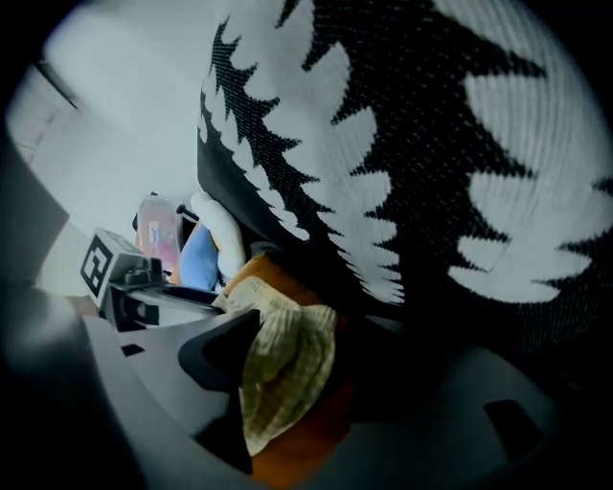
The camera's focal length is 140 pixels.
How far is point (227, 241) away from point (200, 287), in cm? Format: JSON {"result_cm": 18.0}
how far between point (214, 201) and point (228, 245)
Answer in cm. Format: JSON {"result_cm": 12.6}
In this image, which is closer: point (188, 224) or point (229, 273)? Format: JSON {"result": "point (229, 273)"}
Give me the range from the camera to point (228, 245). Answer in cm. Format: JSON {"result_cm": 37.5}
